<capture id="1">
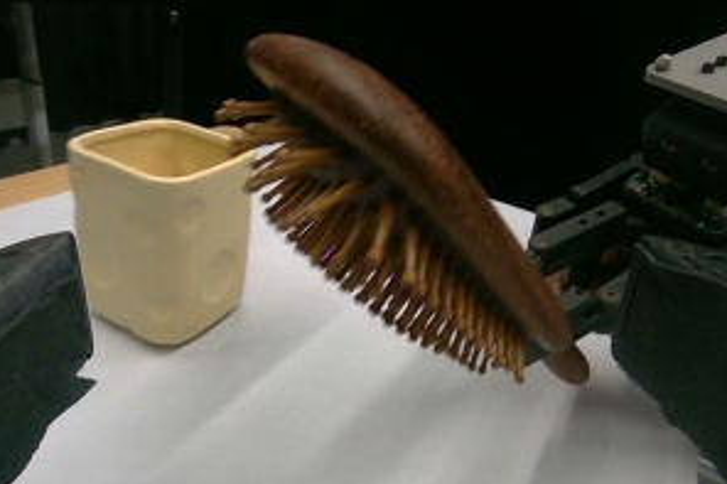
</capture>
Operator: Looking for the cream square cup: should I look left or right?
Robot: Left
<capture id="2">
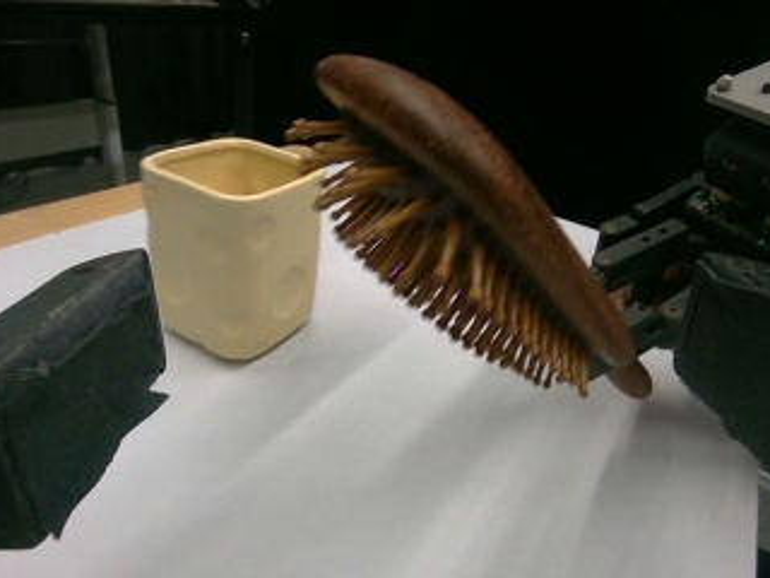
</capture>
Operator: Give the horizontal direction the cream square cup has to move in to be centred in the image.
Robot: Right
